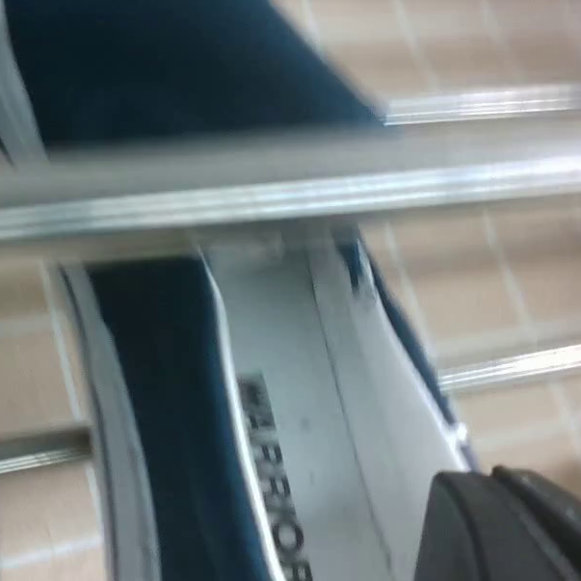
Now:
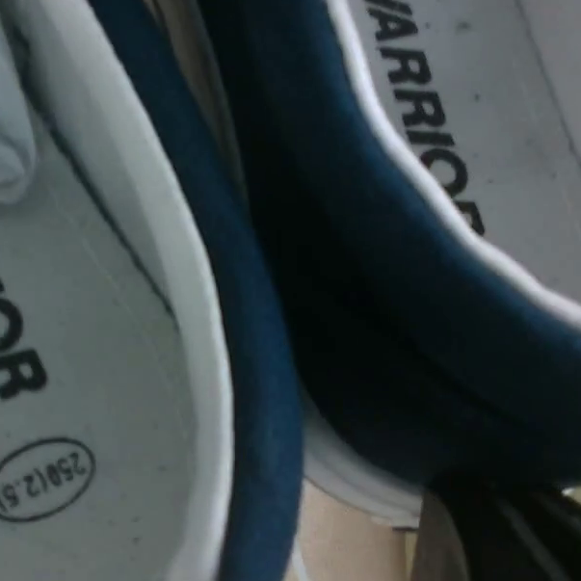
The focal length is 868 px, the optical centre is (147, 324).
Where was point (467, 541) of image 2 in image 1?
on the gripper
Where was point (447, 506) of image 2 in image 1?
on the gripper
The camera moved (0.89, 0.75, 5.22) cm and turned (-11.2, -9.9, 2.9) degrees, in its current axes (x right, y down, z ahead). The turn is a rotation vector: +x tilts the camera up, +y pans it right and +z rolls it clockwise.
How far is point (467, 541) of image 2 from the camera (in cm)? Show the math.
In image 1: it moves with the camera, so can't triangulate
Estimated depth ≈ 9.6 cm
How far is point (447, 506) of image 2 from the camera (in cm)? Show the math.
In image 1: it moves with the camera, so can't triangulate
Estimated depth ≈ 10.3 cm
